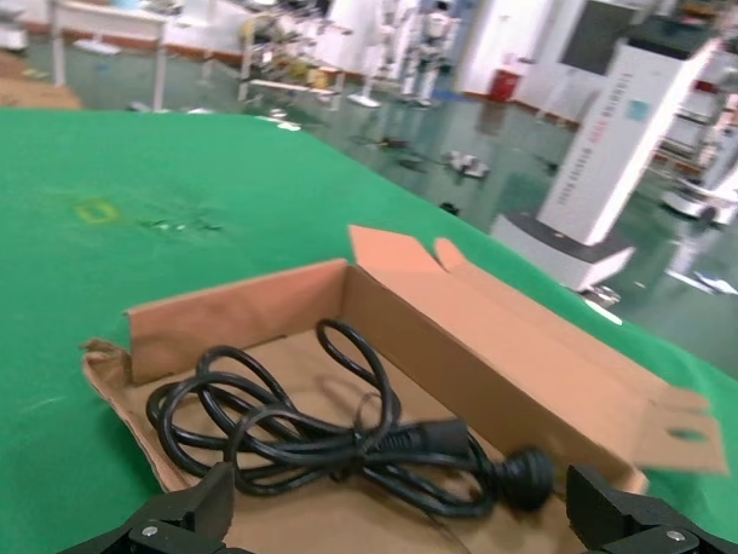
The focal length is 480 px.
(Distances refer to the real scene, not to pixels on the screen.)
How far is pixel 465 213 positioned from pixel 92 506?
117.82 inches

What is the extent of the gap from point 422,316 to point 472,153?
4.402 metres

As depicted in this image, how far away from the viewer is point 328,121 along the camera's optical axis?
4.143 meters

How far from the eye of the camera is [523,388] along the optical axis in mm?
310

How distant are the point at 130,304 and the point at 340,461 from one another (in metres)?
0.205

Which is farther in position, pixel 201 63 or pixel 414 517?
pixel 201 63

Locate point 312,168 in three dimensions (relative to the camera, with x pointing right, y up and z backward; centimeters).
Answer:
(-8.4, 16.2, -71.1)

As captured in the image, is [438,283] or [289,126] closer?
[438,283]

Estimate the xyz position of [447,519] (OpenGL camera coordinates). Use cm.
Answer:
(4.4, -13.7, -26.5)

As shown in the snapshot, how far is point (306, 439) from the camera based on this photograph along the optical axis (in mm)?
257

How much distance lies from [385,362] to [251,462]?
14.1 cm

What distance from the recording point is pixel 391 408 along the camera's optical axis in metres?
0.275

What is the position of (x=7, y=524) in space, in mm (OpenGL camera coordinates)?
(-159, -109, -204)

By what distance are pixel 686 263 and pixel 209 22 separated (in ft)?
14.417

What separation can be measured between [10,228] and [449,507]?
0.403 meters

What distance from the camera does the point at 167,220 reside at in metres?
0.469

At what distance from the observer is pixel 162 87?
369.5 centimetres

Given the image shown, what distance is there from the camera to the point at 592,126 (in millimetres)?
2126

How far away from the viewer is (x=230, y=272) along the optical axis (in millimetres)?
421

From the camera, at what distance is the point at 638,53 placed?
1.966 meters

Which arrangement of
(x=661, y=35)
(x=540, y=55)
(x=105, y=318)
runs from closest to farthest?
(x=105, y=318) < (x=661, y=35) < (x=540, y=55)

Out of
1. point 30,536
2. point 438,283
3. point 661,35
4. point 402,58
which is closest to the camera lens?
point 30,536

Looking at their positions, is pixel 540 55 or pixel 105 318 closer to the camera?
pixel 105 318
